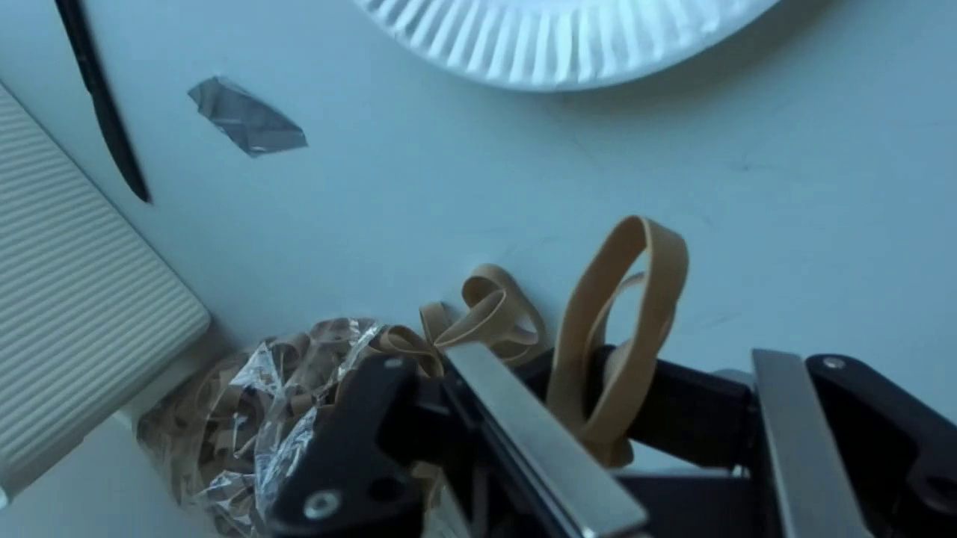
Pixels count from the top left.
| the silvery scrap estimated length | 6.2cm |
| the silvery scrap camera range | 30.8cm |
